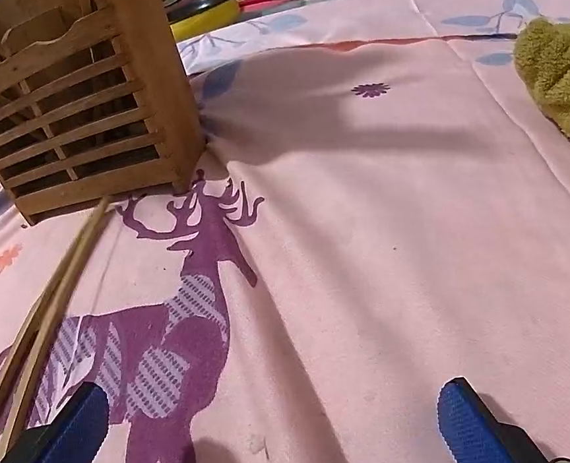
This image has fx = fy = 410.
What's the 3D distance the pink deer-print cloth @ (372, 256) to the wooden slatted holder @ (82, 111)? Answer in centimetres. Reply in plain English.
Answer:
Straight-line distance, the pink deer-print cloth @ (372, 256) to the wooden slatted holder @ (82, 111): 17.9 cm.
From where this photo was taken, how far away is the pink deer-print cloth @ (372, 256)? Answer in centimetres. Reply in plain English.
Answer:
From the lens, the pink deer-print cloth @ (372, 256) is about 15.7 cm away.
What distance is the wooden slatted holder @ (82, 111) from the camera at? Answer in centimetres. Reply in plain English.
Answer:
Looking through the camera, the wooden slatted holder @ (82, 111) is about 20.9 cm away.
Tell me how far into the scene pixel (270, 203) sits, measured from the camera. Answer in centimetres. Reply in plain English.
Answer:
Pixel (270, 203) is at a depth of 19.5 cm.
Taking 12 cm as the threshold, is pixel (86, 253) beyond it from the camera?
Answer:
Yes
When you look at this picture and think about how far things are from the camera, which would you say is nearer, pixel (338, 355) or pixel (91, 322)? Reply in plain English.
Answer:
Comparing how far pixel (338, 355) and pixel (91, 322) are from the camera, the nearer is pixel (338, 355).
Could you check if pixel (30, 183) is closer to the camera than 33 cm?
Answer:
Yes
